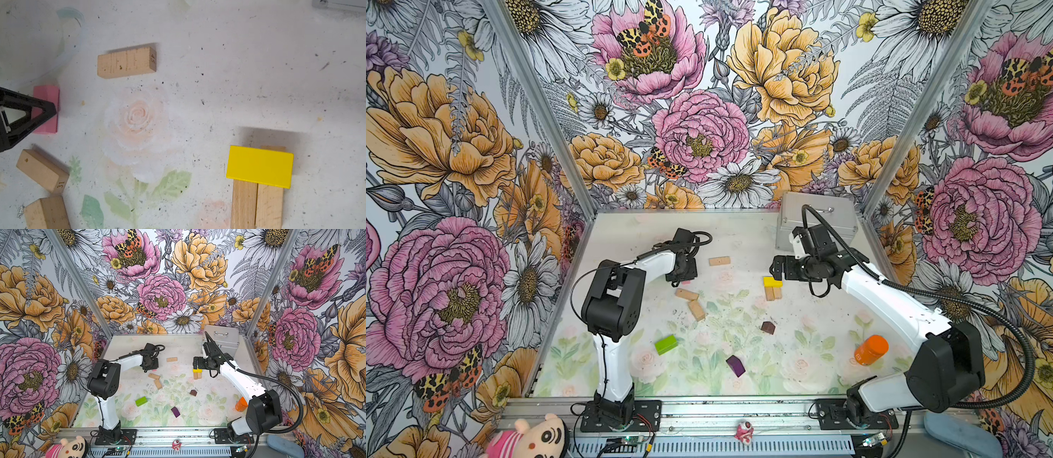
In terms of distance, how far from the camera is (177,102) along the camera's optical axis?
0.951 ft

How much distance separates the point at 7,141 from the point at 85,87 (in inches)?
4.17

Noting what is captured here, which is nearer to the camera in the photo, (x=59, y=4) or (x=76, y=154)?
(x=76, y=154)

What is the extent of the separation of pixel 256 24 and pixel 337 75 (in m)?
0.101

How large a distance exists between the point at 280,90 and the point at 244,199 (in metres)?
0.112

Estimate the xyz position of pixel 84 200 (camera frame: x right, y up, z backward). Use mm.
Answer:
(-121, -105, -325)

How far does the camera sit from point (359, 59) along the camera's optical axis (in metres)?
0.207

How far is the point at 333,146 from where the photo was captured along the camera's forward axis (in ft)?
0.666

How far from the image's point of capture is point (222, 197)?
0.244 metres

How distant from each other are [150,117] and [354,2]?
0.242 metres

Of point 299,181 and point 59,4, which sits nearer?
point 299,181

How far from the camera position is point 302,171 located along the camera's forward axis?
0.212 meters

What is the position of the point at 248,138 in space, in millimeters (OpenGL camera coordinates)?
(70, -24, -243)

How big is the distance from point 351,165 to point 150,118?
0.228 metres

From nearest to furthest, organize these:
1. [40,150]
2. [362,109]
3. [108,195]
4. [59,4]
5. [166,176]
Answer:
[362,109]
[166,176]
[108,195]
[40,150]
[59,4]

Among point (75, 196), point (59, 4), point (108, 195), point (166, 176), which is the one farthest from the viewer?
point (59, 4)

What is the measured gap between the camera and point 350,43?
21.4 cm

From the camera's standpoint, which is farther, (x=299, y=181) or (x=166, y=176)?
(x=166, y=176)

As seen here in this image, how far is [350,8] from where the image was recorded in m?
0.214

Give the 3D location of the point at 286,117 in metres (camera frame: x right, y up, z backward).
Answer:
(0.106, -0.004, -0.229)

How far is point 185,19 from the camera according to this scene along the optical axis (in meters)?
0.306

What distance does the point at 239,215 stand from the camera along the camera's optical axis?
0.218m

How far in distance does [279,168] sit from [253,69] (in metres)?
0.108
